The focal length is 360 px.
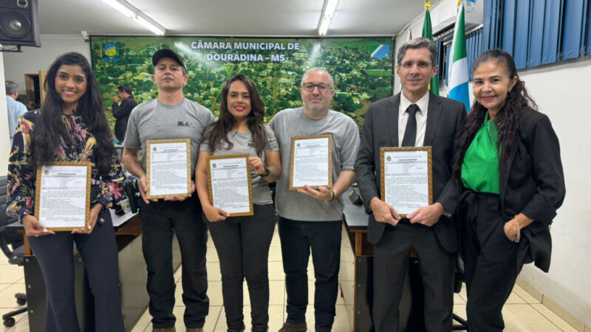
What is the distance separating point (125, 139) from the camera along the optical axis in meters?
2.14

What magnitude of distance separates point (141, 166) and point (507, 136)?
197cm

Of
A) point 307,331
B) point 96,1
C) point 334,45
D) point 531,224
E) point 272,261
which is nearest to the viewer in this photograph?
point 531,224

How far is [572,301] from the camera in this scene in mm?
2508

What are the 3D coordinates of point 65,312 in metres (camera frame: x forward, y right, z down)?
(1.72, -1.11, 0.71)

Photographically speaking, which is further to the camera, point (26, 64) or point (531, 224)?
point (26, 64)

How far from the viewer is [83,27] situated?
22.6 ft

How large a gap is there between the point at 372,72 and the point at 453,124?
20.1 feet

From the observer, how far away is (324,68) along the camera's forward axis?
24.4 feet

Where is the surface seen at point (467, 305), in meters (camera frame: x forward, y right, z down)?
(1.69, 0.82, 0.66)

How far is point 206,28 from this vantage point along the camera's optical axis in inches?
271

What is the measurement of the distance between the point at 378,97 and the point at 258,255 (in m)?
6.18

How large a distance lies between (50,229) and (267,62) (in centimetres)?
631

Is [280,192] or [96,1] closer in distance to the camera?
[280,192]

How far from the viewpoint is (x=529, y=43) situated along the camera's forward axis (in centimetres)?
303

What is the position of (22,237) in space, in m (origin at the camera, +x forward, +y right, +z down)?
(2.62, -2.01, 0.52)

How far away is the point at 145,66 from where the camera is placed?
24.1 ft

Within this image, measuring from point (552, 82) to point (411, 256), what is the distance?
1882 mm

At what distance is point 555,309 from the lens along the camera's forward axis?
2666mm

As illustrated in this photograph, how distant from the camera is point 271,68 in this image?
741 centimetres

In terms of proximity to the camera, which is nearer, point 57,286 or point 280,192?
point 57,286

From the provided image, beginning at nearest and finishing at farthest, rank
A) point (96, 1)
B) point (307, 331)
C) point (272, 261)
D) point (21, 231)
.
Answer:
point (21, 231)
point (307, 331)
point (272, 261)
point (96, 1)

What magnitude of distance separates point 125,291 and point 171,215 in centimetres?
70
